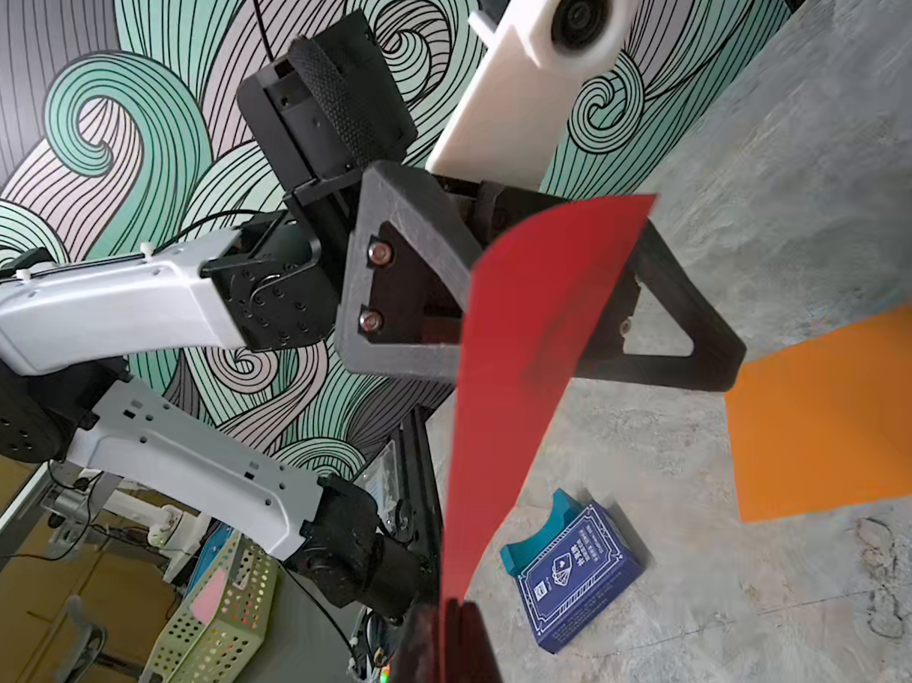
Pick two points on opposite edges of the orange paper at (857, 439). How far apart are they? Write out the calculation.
Physical span: about 10.9 cm
Edge pixels: (838, 330), (868, 501)
Span in pixels = sqrt((868 - 838)^2 + (501 - 330)^2) = 174 px
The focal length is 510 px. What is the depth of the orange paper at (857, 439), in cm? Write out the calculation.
Depth = focal length * physical span / span in pixels = 510 * 10.9 / 174 = 31.9 cm
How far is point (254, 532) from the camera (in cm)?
44.8
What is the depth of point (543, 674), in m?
0.366
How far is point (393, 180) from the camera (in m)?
0.167
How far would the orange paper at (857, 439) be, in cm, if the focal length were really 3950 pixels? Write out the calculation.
Depth = focal length * physical span / span in pixels = 3950 * 10.9 / 174 = 247.4 cm
